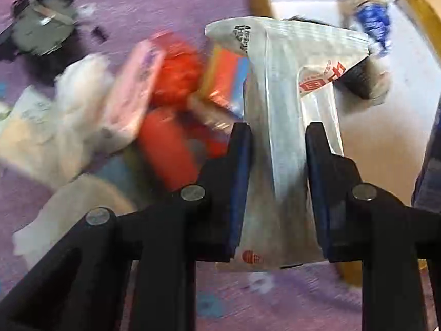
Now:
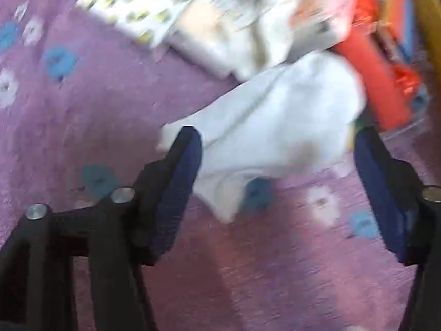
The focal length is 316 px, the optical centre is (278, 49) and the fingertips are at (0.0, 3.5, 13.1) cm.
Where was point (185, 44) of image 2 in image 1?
[7, 164]
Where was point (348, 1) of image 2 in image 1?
[138, 92]
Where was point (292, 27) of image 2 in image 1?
[82, 136]
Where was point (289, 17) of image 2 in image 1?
[79, 125]
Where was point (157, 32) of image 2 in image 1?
out of view
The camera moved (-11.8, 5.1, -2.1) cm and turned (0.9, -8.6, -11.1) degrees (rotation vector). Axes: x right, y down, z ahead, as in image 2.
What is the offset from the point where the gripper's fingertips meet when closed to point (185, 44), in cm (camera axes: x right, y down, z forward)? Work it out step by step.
Match in image 1: (7, 164)
Lens distortion: too large to triangulate
Estimated depth ≈ 19.3 cm
Right of the camera ≈ -5.9 cm
Down from the camera ≈ -0.3 cm
From the fingertips = (right, down, depth) - fingertips = (-5.9, -0.3, 19.3) - (0.0, 3.5, 13.1) = (-5.9, -3.8, 6.2) cm
Between the fingers? no
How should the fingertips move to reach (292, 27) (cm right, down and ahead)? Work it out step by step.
Match in image 1: (82, 136)
Lens distortion: too large to triangulate
Estimated depth ≈ 20.8 cm
Right of the camera = (x - centre x) · depth / focal length = (292 - 278) · 20.8 / 316 = 0.9 cm
Down from the camera = (y - centre y) · depth / focal length = (27 - 49) · 20.8 / 316 = -1.4 cm
From the fingertips = (right, down, depth) - fingertips = (0.9, -1.4, 20.8) - (0.0, 3.5, 13.1) = (0.9, -4.9, 7.7) cm
Between the fingers? no
